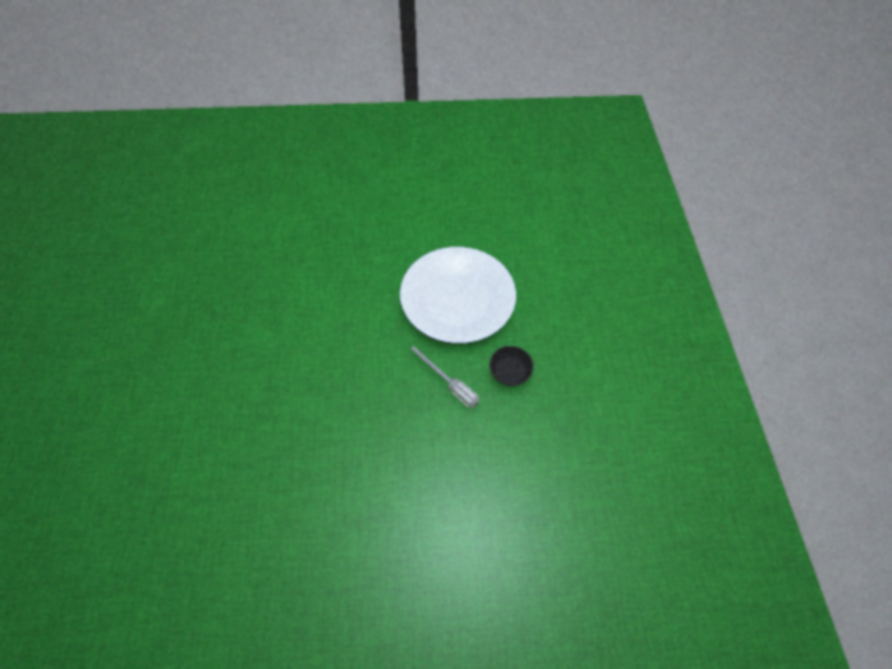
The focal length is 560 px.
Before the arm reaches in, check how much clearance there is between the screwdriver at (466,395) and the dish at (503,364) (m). 0.030 m
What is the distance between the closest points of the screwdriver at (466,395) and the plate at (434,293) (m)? 0.021 m
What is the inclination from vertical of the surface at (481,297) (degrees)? 89°
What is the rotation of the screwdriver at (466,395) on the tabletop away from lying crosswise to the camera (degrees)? 44°
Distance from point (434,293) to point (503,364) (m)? 0.135 m
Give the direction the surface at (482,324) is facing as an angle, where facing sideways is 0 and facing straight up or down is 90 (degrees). 65°
